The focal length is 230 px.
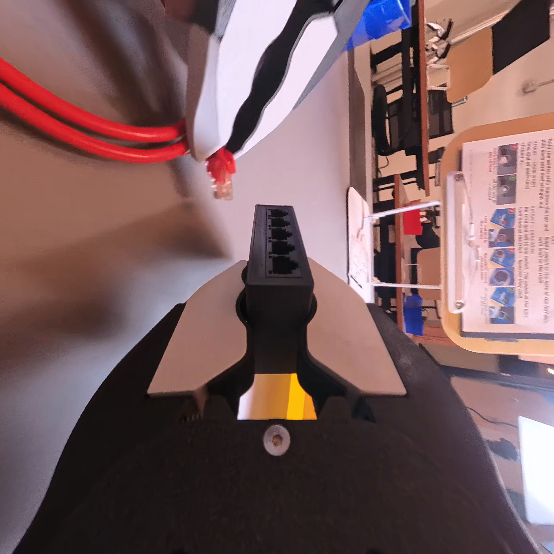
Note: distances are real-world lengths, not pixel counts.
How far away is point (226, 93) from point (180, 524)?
0.140m

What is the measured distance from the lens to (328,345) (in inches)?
3.00

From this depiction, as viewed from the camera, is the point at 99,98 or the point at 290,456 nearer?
the point at 290,456

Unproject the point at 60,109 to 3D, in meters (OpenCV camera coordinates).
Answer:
(-0.083, -0.064, 0.089)

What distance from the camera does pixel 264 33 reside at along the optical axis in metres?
0.096

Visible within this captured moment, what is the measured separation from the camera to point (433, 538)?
38 millimetres

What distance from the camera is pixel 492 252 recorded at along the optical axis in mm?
345

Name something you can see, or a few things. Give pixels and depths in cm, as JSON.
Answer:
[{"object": "wooden board", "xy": [453, 331], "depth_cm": 36.8}, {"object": "plug", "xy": [222, 180], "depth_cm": 13.3}, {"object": "black switch", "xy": [277, 249], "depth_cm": 10.5}, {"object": "blue bin", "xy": [381, 21], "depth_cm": 28.8}, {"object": "white plate", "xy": [358, 236], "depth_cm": 44.8}]

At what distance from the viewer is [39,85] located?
0.084 m

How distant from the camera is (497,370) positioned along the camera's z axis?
9.760 ft

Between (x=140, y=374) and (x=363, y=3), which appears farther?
(x=363, y=3)

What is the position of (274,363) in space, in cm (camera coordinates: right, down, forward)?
(-0.1, 3.8, 10.4)

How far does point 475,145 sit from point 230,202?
38.6cm

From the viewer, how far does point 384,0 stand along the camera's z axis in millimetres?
219

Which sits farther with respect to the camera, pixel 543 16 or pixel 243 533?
pixel 543 16

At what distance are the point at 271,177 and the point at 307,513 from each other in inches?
8.84

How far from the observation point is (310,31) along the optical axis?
0.111 metres

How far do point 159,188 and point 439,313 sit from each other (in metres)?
3.023
